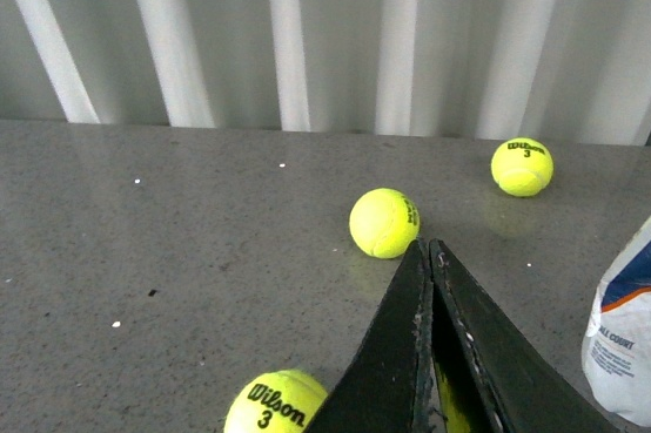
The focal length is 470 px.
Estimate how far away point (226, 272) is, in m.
0.438
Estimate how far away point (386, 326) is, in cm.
7.2
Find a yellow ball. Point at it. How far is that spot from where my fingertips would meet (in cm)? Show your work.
Where the fingertips would meet: at (416, 258), depth ≈ 10.2 cm
Yellow ball: at (384, 220), depth ≈ 43.1 cm
Ahead = object depth - fingertip depth = 43.1 - 10.2 = 32.9 cm
Right of the fingertips ≈ 0.0 cm
Down from the fingertips ≈ 3.4 cm
Total distance = sqrt(ahead^2 + right^2 + down^2) = sqrt(32.9^2 + 0.0^2 + 3.4^2) = 33.1 cm
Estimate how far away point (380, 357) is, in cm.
6.6
